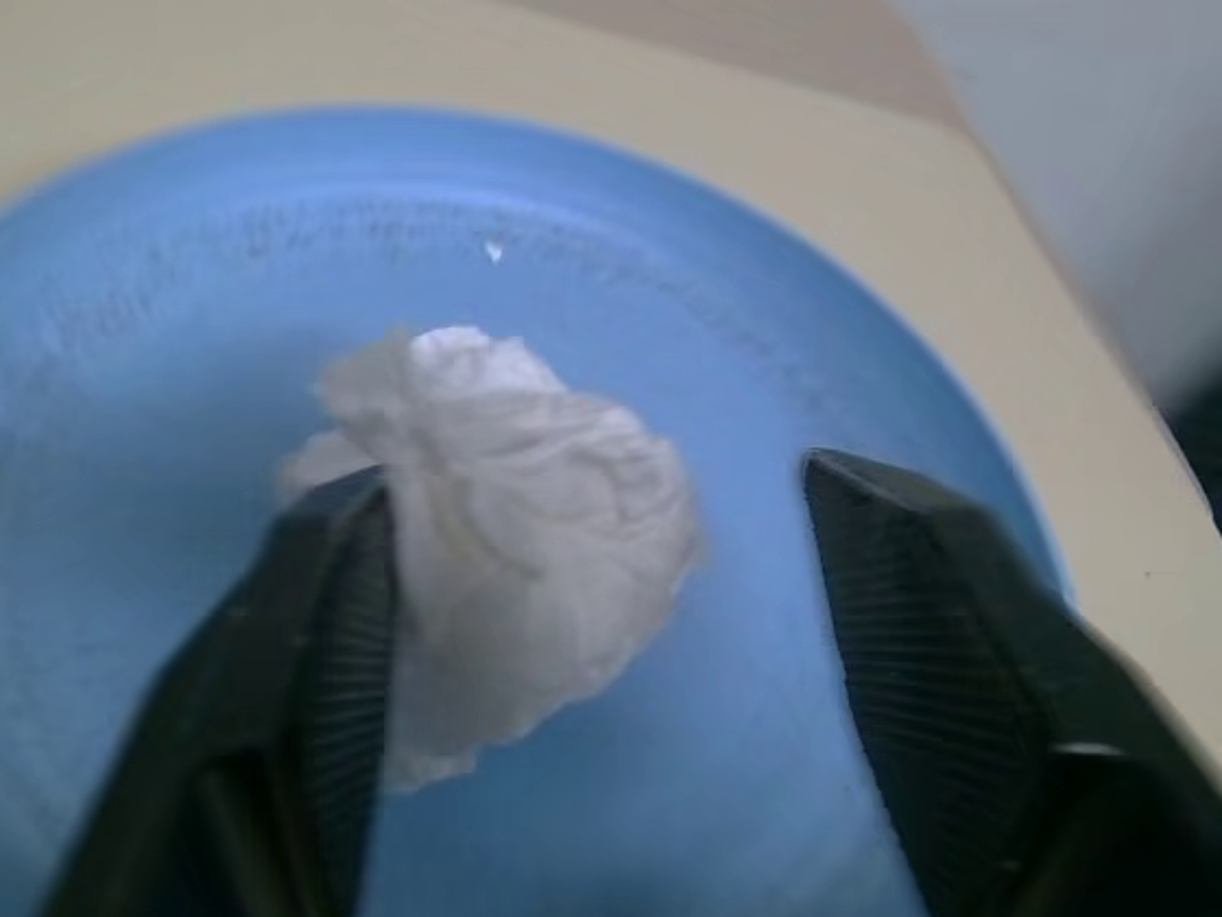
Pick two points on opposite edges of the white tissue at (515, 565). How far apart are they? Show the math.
Physical span ≈ 5.1 cm
Endpoints: (436, 331), (562, 703)
Span in pixels = sqrt((562 - 436)^2 + (703 - 331)^2) = 393 px
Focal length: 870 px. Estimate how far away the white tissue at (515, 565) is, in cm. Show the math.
Distance from the camera = focal length * physical span / span in pixels = 870 * 5.1 / 393 = 11.3 cm
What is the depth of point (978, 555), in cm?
7.1
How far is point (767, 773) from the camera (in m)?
0.138
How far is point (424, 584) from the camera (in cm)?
9.9
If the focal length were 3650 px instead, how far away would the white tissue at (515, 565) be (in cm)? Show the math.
Distance from the camera = focal length * physical span / span in pixels = 3650 * 5.1 / 393 = 47.4 cm
